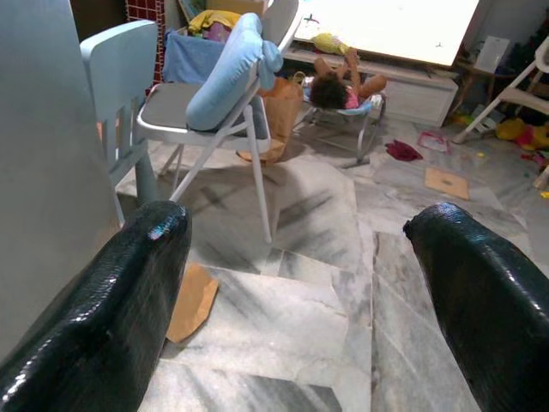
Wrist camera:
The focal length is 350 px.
**Q: distance between pixel <294, 293> and pixel <478, 251>? Measure in centimeters. No need to be exact. Tell me briefly.**
Straight line: 106 centimeters.

**quick check: pixel <365, 251> or pixel <149, 48> closer to cam? Answer in a sentence.**
Pixel <149, 48> sits closer.

**How far does the camera sit from pixel <294, 293>? Measure in centimeters. No need to be exact. Tell me briefly.**
109 centimeters.

**Depth reading at pixel <286, 304>? Measure in centimeters. No need to be exact. Tell me briefly.**
About 105 centimeters from the camera.

